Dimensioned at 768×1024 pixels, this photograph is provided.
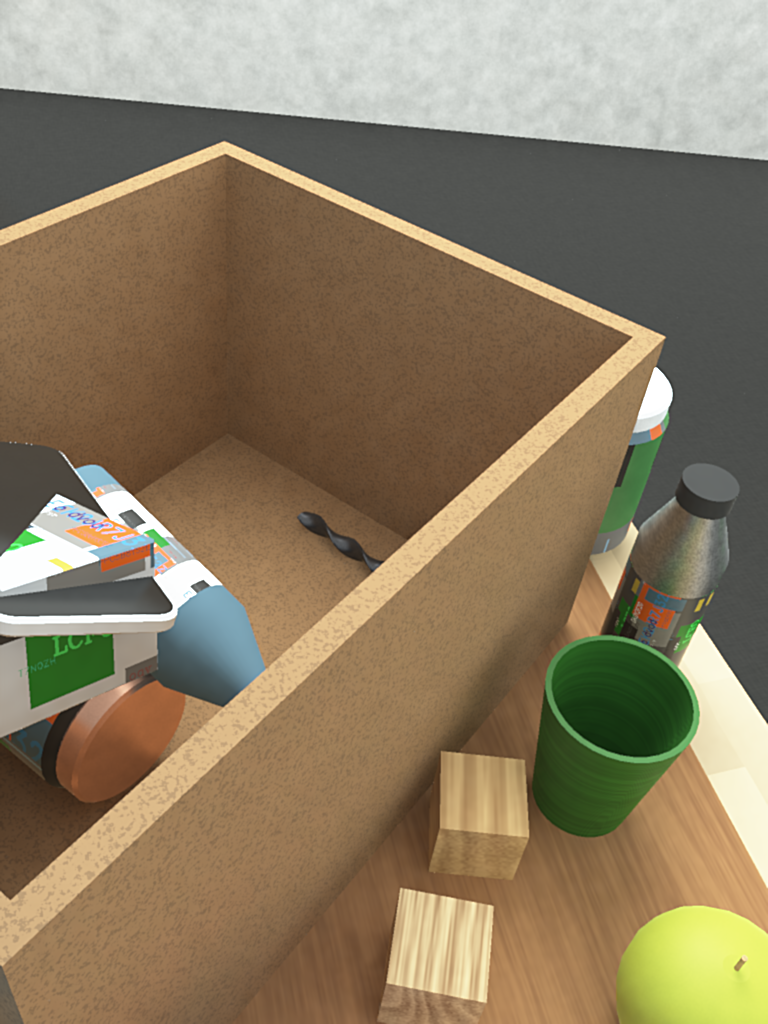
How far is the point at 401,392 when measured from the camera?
61.9 cm

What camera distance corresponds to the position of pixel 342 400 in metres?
0.656

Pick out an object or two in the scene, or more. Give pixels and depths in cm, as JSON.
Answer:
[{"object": "bottle", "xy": [675, 564], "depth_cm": 53.8}, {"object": "cup", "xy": [616, 718], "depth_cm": 55.4}]

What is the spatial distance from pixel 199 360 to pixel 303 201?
14.6cm

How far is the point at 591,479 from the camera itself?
51.9 centimetres

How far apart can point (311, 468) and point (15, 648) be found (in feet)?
1.179

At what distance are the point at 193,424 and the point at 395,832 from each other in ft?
1.068

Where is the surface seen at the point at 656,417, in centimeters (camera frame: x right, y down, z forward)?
(16.9, -5.9, 62.4)

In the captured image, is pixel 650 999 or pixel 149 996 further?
pixel 650 999

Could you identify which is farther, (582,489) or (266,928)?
(582,489)

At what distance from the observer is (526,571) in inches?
19.69

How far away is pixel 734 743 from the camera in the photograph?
1.958 ft

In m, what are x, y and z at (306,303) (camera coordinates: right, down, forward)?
(-0.049, -0.131, 0.630)

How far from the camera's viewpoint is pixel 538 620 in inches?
22.77

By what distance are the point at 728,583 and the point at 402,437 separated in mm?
1362

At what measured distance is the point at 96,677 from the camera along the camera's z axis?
0.408m

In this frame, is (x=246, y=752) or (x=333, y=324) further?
(x=333, y=324)

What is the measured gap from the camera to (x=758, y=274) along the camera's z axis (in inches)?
107.02
